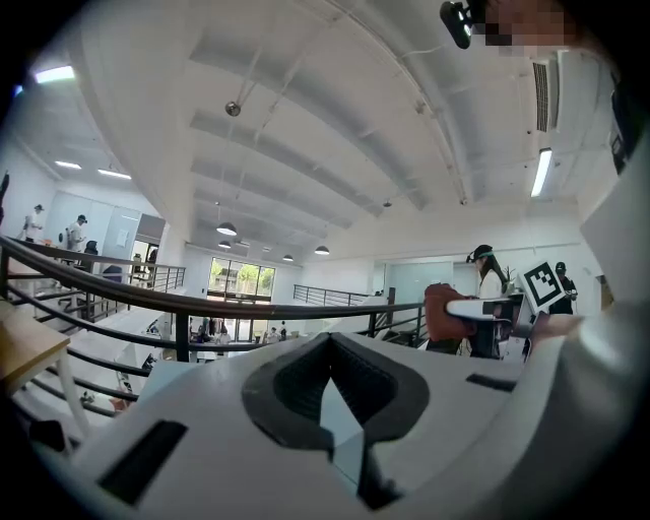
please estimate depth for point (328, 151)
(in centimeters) 276 centimeters
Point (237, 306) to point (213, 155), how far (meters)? 3.84 meters
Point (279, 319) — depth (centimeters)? 83 centimeters
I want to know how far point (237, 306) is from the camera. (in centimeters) 69 centimeters
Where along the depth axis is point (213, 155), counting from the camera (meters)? 2.62 meters
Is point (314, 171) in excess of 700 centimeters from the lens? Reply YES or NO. NO
